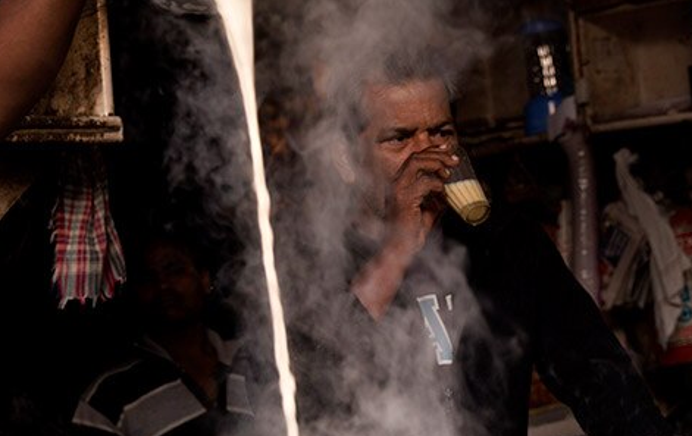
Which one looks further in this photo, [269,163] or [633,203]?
[633,203]

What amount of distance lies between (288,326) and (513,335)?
553 millimetres

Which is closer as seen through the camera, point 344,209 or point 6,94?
point 6,94

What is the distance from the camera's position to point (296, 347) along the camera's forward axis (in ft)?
9.12

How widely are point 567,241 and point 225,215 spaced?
158cm

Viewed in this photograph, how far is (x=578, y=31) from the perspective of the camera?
198 inches

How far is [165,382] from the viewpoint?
392 cm

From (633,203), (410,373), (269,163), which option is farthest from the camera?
(633,203)

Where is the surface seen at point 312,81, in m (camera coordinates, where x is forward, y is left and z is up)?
(3.44, 0.10, 0.41)

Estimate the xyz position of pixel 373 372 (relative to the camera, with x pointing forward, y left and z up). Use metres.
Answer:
(2.74, -0.07, -0.38)

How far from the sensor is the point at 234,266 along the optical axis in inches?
175

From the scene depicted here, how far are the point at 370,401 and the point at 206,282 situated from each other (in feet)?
5.11

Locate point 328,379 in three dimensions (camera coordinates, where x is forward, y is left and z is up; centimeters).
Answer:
(273, 4, -40)

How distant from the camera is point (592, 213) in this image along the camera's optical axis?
15.7ft

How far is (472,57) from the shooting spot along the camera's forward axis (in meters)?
5.74

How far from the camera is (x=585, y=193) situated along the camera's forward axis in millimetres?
4783

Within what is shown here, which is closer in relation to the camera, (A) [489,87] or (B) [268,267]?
(B) [268,267]

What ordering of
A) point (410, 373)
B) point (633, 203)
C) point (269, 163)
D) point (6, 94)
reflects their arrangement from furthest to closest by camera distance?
point (633, 203) → point (269, 163) → point (410, 373) → point (6, 94)

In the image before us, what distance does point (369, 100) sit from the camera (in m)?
2.80

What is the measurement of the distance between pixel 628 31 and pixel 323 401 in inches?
121

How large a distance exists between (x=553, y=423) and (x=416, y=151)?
222cm

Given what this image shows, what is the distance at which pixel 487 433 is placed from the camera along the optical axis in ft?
8.72

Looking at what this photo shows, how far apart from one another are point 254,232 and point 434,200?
158 cm
